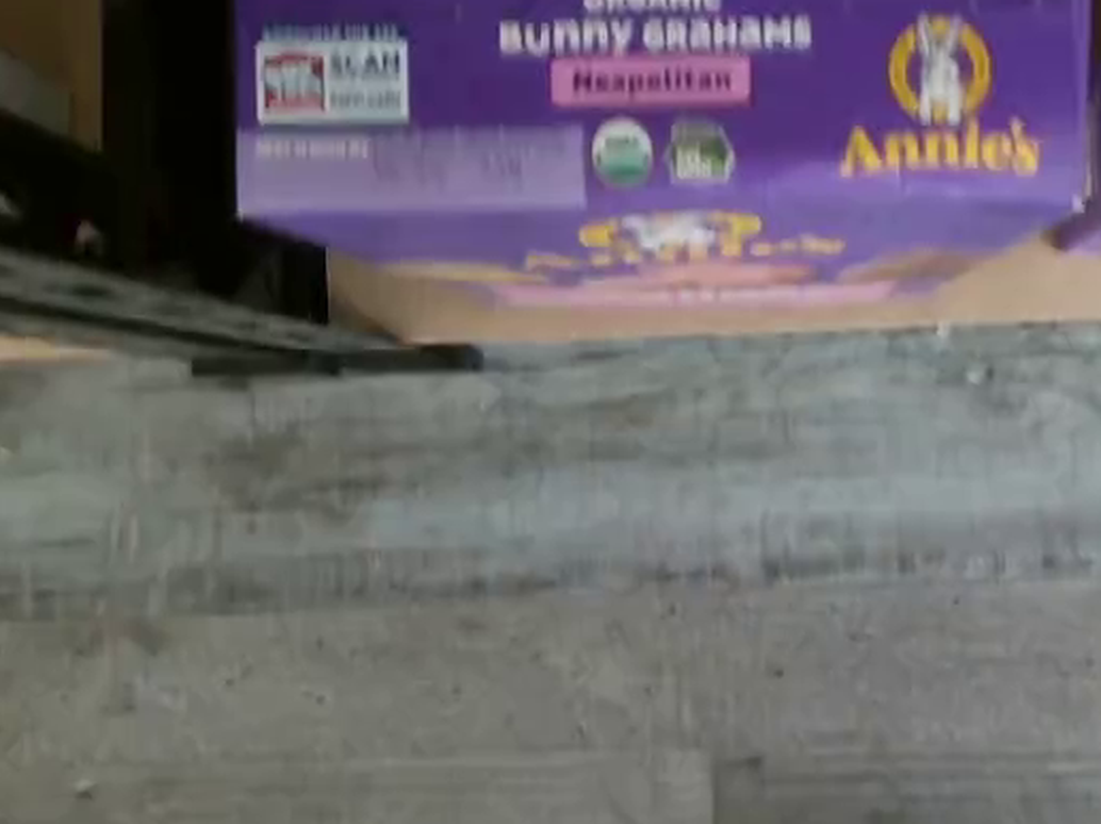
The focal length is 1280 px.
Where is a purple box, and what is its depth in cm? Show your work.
Location: (533, 116)
Edges: (238, 118), (1084, 112)
Apparent size = √((1084 − 238)² + (118 − 112)²) = 846 px
Real size ≈ 13.4 cm
Depth = focal length × real size ÷ apparent size = 1280 × 13.4 ÷ 846 = 20.3 cm
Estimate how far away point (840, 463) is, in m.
0.472
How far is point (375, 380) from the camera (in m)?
0.487
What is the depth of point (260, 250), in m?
0.366
